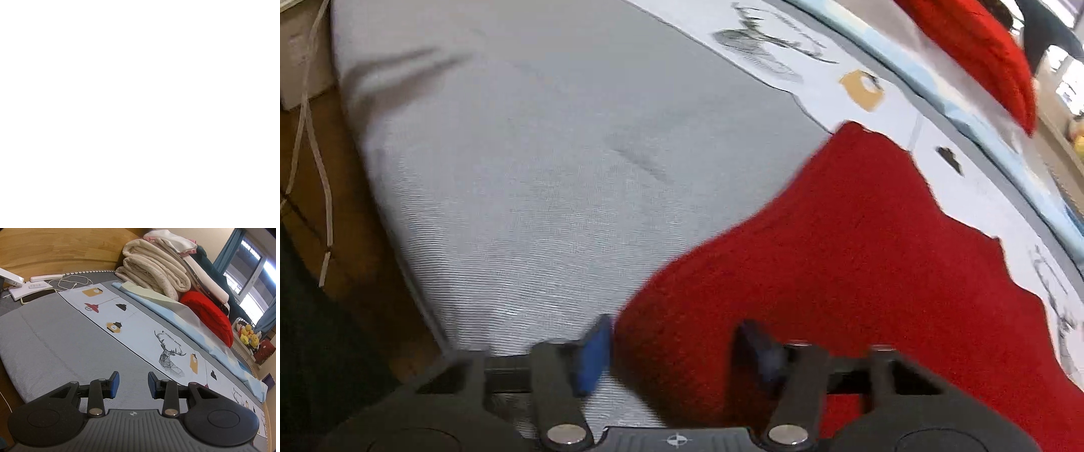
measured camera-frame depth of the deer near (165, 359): 49.5 cm
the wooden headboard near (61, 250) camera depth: 43.7 cm
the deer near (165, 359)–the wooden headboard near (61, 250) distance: 72.8 cm
